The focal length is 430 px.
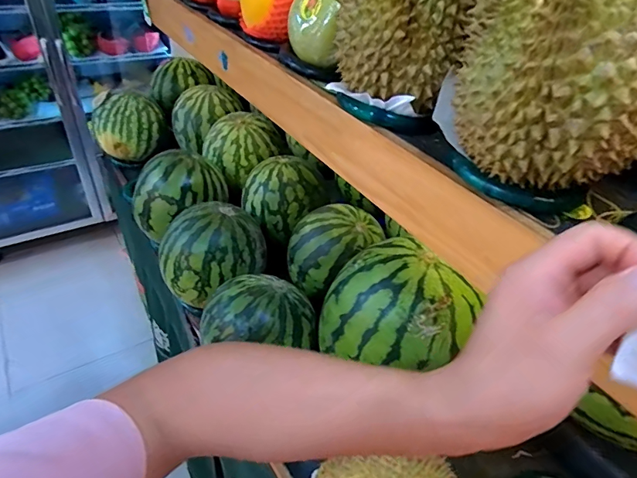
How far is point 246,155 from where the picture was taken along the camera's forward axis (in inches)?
43.27

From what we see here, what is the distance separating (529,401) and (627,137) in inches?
10.16

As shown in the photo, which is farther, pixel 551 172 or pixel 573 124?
pixel 551 172

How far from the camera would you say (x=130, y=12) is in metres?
2.428

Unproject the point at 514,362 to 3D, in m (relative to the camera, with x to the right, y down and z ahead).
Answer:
(0.093, 0.058, 0.204)

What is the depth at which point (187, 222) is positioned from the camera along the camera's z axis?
0.848 metres

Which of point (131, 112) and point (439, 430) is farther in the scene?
point (131, 112)

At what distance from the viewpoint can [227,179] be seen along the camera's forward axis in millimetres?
1137

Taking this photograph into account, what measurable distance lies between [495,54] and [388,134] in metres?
0.182

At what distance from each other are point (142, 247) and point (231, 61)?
0.789 metres

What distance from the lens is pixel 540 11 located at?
33.9 cm

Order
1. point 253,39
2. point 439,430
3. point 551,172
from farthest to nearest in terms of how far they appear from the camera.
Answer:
point 253,39, point 551,172, point 439,430

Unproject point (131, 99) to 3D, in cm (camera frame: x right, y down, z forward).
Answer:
(-57.1, -42.5, 131.1)

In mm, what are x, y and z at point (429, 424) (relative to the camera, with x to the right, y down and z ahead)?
(59, 98, 227)

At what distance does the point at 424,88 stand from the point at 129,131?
111.1cm

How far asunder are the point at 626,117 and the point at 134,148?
51.90 inches

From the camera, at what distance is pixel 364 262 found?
628mm

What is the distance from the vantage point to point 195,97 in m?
1.249

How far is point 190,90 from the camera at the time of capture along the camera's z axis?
50.20 inches

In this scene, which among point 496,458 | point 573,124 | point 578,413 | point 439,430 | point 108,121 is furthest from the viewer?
point 108,121

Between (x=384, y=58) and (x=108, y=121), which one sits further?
(x=108, y=121)

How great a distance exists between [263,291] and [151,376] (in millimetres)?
365

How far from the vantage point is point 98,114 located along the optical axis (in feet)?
4.326
